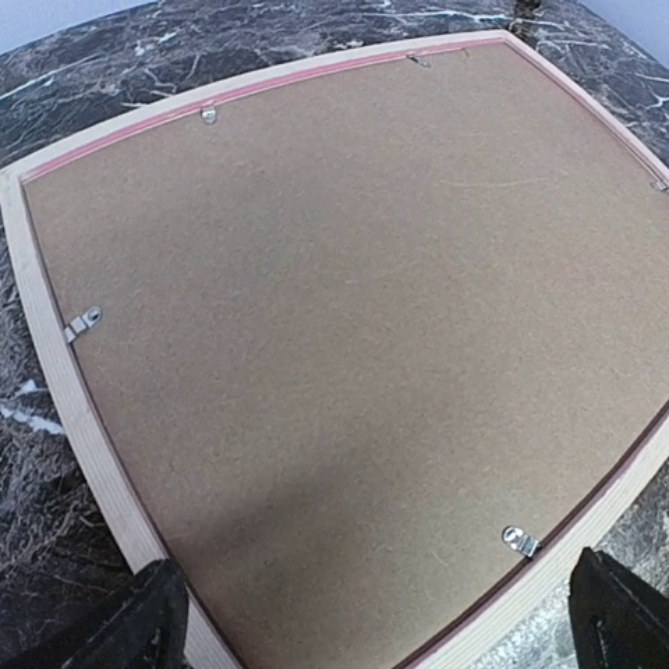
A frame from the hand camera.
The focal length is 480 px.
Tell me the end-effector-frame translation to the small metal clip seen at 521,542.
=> 6 centimeters right, 6 centimeters down, 7 centimeters forward
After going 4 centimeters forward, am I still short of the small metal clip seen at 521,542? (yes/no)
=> yes
